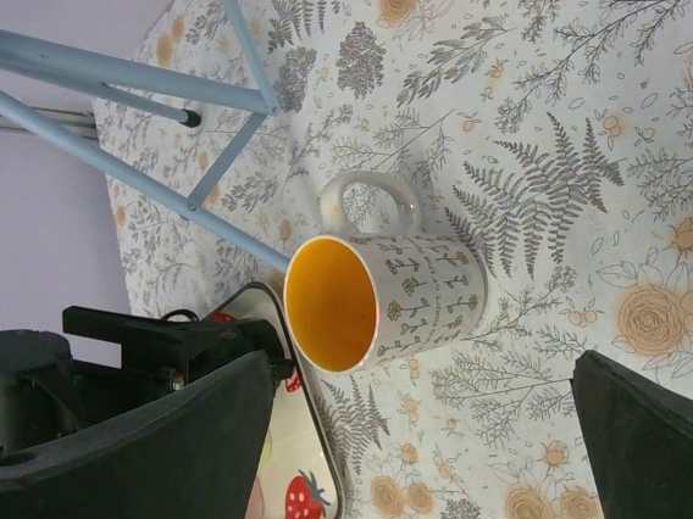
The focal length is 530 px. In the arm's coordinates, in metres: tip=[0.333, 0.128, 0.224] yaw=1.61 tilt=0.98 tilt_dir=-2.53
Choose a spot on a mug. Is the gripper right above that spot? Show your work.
Mug: pixel (386, 291)
Going straight down, the gripper lands at: (654, 298)
Offset right in the image ≈ -0.116 m
Offset up in the image ≈ 0.007 m
Image right, in the arm's axes = (cos(yaw), sin(yaw)) = (cos(1.61), sin(1.61)) = (-0.039, 0.999)
Image up, in the arm's axes = (-sin(yaw), cos(yaw)) = (-0.999, -0.039)
Move = offset right * image right + offset up * image up = -0.116 * (-0.039, 0.999) + 0.007 * (-0.999, -0.039) = (-0.002, -0.116) m
Target = tip + move = (0.333, 0.128) + (-0.002, -0.116) = (0.331, 0.012) m
Length of the move = sqrt((-0.002)^2 + (-0.116)^2) = 0.116 m
Lined up (within 0.02 m)? 0.116 >= 0.02, so no
